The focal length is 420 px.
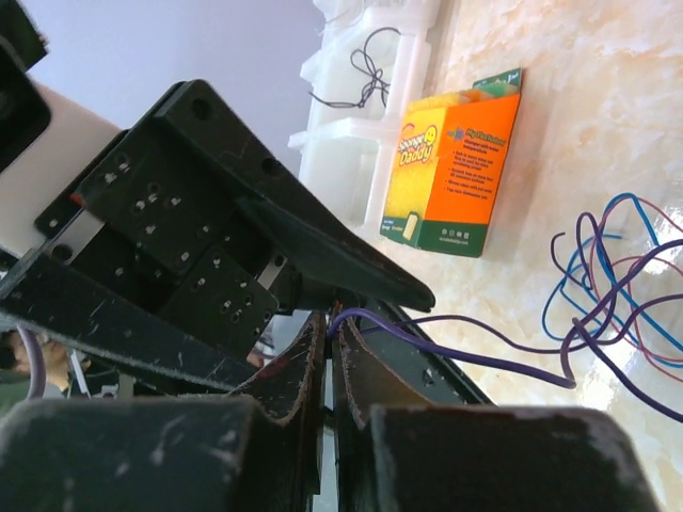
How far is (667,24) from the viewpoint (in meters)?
0.241

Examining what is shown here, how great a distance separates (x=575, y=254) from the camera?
10.94 inches

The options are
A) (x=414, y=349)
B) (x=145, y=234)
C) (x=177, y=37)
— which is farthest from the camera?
(x=177, y=37)

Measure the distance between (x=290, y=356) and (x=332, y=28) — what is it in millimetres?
599

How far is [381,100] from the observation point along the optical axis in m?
0.559

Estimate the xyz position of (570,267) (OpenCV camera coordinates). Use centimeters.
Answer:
(15.5, 0.5, 28.0)

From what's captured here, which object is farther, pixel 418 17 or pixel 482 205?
pixel 418 17

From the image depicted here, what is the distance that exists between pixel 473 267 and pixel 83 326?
1.028ft

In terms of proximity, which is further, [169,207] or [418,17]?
[418,17]

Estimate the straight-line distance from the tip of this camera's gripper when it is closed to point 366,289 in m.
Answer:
0.028

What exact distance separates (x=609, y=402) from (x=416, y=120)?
0.826ft

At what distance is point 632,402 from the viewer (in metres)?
0.234

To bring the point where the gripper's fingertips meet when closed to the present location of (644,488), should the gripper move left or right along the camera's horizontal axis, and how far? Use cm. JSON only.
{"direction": "right", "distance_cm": 2.7}

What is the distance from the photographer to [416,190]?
0.345 m

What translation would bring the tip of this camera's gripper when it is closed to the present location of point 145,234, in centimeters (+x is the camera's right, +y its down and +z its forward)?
(-6.7, -2.9, 0.1)

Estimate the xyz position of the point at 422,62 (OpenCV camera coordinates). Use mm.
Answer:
(89, -219, 461)

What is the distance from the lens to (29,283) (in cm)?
12.0

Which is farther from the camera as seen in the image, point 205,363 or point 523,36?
point 523,36

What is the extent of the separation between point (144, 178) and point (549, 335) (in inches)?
10.64

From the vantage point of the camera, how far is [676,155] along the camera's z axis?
0.228m

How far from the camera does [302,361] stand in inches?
3.71

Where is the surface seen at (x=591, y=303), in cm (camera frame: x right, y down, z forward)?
(15.9, 2.8, 26.3)

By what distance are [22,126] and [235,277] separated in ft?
0.289

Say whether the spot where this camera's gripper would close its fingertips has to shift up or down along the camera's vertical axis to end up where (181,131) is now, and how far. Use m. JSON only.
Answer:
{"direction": "up", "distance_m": 0.064}

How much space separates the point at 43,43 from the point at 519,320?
0.316 meters

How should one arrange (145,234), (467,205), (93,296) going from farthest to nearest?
(467,205) → (145,234) → (93,296)

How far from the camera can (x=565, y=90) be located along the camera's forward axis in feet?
0.987
